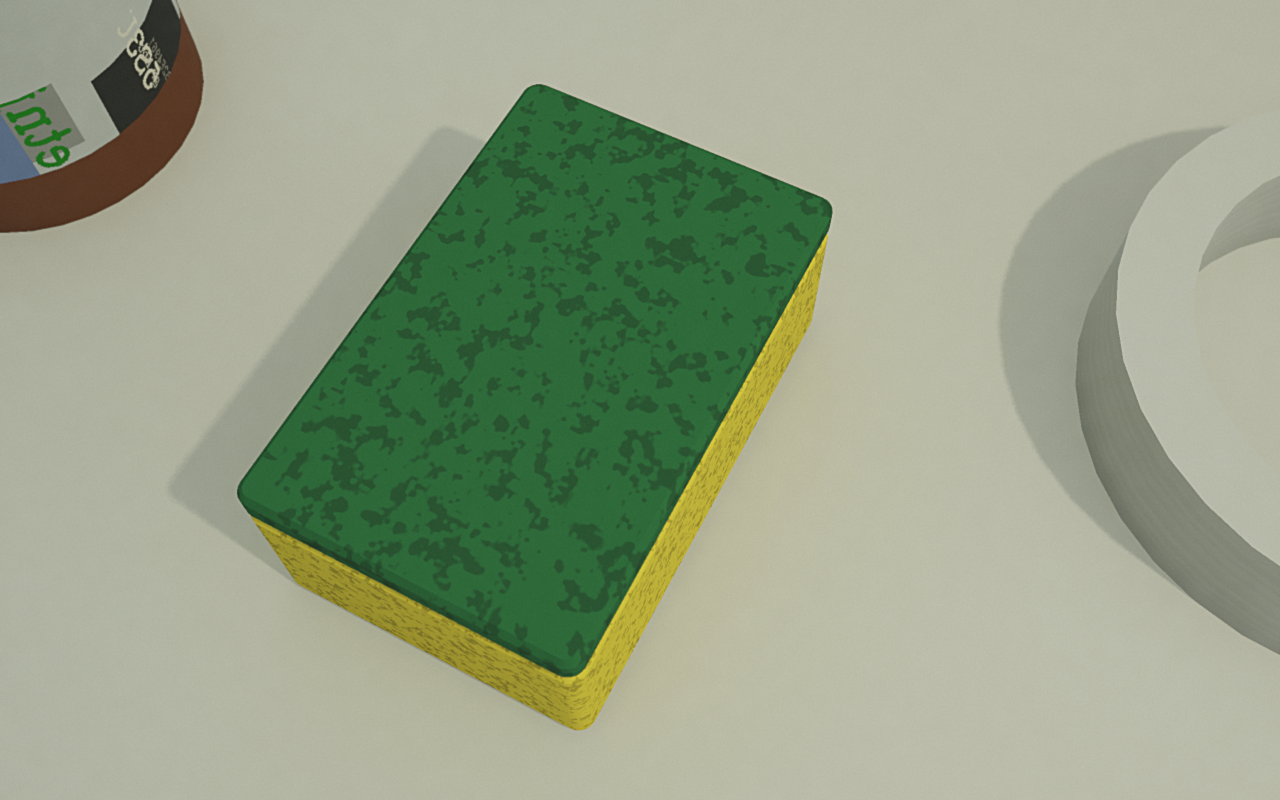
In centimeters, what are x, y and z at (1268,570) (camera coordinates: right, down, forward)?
(9.4, 2.5, 19.9)

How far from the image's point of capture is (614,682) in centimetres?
21.0

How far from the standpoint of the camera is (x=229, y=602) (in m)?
0.221

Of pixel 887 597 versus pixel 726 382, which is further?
pixel 887 597

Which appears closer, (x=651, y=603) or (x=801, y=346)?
(x=651, y=603)

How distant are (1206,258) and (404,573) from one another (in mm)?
157

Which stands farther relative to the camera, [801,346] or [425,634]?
[801,346]

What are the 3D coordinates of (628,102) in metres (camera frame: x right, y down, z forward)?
(-0.002, -0.060, 0.270)

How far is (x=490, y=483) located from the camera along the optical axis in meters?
0.191

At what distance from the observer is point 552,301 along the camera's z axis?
0.673 ft

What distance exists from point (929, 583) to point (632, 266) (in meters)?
0.072

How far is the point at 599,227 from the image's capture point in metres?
0.212

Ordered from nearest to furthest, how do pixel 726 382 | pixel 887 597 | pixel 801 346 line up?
1. pixel 726 382
2. pixel 887 597
3. pixel 801 346

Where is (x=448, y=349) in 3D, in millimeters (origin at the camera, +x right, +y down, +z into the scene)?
(-29, -8, 201)

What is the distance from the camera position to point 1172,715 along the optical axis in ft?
0.690

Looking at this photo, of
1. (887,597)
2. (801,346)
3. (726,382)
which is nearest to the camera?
(726,382)

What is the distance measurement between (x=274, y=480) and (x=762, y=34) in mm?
145

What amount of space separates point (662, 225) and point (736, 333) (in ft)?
0.075

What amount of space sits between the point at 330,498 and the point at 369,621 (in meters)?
0.034

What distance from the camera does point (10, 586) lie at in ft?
0.731

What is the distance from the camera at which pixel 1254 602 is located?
207mm

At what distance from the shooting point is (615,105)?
0.269 meters
